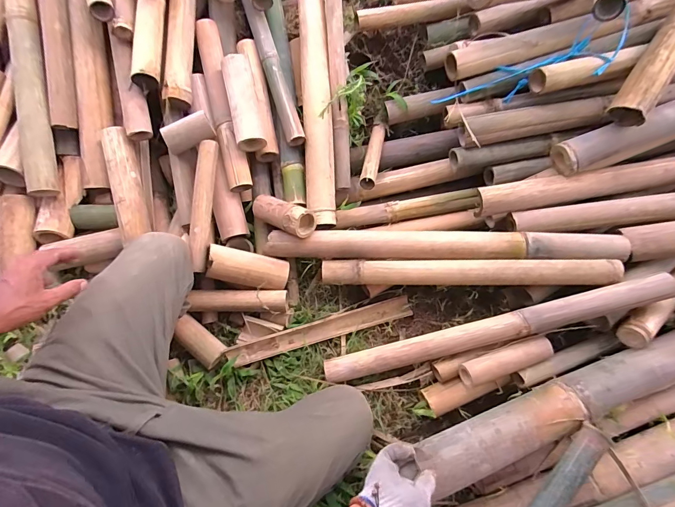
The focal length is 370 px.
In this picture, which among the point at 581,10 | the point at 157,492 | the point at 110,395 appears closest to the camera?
the point at 157,492

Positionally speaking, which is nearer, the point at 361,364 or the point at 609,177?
the point at 361,364

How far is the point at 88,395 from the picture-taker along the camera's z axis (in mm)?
529

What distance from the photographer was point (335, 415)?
2.184 feet

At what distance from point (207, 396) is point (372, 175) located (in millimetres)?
596

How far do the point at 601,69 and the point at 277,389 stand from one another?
977 mm

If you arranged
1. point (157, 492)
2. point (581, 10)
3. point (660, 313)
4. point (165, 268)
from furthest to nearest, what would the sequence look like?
point (581, 10) → point (660, 313) → point (165, 268) → point (157, 492)

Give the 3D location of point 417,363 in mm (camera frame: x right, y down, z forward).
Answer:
(173, 236, 800)

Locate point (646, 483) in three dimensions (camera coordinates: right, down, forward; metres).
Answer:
(0.573, 0.426, 0.687)

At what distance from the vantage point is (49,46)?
0.821 metres

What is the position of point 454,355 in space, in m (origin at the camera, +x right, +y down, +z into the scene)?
(0.249, 0.216, 0.787)

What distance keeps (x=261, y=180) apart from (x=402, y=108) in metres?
0.411

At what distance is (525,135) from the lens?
2.844 ft

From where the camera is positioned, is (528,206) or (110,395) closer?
(110,395)

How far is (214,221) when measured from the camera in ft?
2.849

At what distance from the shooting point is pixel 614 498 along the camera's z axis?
0.672 metres

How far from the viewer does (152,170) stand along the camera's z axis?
93.0 cm

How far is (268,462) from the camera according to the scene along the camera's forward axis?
1.805 ft

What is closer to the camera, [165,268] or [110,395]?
[110,395]

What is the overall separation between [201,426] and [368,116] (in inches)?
33.51

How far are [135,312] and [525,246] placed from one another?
0.777m

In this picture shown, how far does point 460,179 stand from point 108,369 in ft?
2.857

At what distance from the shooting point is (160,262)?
687 millimetres
